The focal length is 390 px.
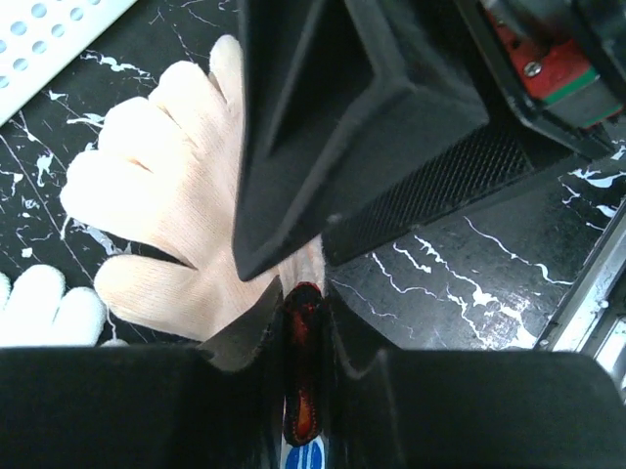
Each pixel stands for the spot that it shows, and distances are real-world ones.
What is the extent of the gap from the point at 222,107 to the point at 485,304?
0.178m

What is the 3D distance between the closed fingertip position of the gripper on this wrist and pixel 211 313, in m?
0.071

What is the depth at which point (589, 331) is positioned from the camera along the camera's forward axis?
0.193 metres

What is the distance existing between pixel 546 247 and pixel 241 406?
0.206 meters

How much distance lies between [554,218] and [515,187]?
0.442ft

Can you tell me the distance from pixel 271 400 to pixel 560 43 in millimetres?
78

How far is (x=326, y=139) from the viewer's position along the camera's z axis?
3.08 inches

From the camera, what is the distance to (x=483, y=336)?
7.73 inches

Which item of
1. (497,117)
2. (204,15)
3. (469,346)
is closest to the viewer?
(497,117)

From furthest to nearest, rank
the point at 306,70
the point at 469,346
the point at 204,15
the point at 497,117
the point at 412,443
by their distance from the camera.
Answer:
the point at 204,15
the point at 469,346
the point at 497,117
the point at 306,70
the point at 412,443

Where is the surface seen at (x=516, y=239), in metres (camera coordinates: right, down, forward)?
(0.114, 0.001, 0.205)

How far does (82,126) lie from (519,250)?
0.881ft

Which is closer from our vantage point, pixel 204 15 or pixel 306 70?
pixel 306 70

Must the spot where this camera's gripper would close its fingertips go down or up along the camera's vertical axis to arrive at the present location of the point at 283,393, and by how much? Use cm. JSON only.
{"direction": "down", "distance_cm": 2.5}

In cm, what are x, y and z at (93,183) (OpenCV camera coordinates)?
(-11.1, -2.9, 19.9)

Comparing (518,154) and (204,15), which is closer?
(518,154)

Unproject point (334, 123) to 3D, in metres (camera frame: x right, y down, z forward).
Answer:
(0.006, -0.023, 0.076)

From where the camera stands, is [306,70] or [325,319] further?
[325,319]

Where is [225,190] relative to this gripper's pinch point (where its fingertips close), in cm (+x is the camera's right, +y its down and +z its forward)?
(-4.2, -4.4, 5.7)

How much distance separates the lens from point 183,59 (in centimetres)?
24.4

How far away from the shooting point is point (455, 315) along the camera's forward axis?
19.9 cm

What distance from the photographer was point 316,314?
4.54 inches

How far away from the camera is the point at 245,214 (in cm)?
10.2

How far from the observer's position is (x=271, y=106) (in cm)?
9.0

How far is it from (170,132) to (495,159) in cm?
17.1

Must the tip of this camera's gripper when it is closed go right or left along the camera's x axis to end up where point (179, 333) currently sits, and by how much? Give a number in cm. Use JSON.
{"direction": "left", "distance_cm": 6.5}

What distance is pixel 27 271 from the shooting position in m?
0.216
